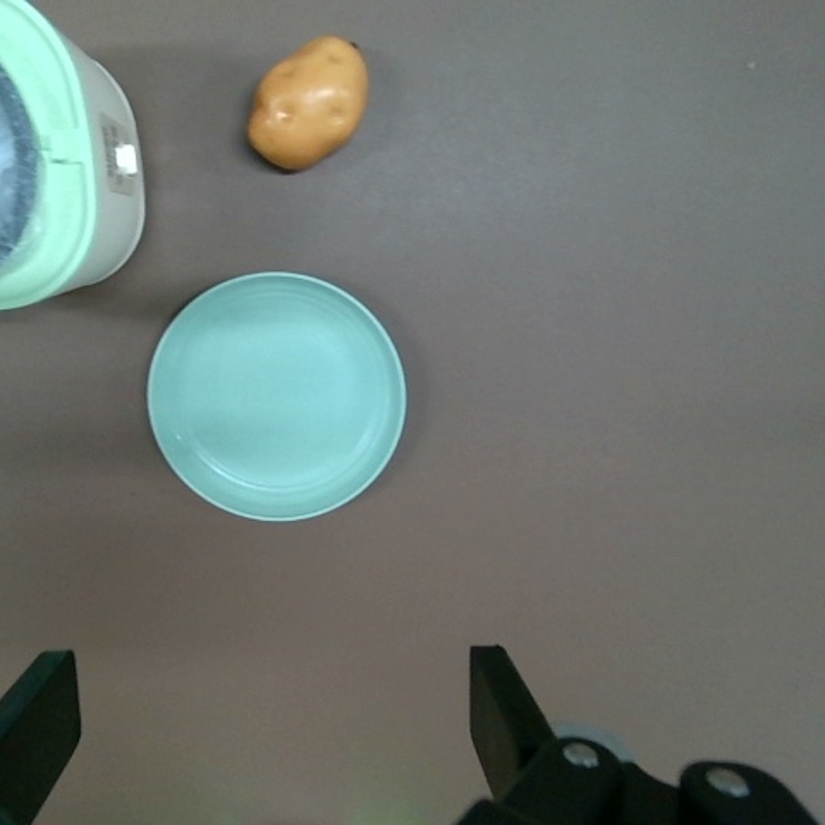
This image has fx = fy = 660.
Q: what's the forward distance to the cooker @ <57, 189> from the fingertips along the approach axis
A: 19.0 cm
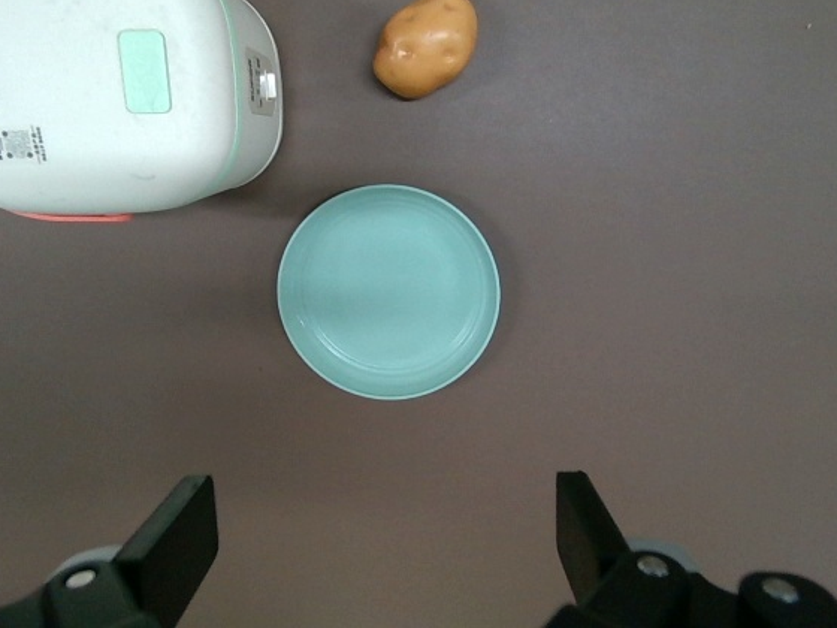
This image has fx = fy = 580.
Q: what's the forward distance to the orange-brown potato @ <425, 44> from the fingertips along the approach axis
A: 30.4 cm
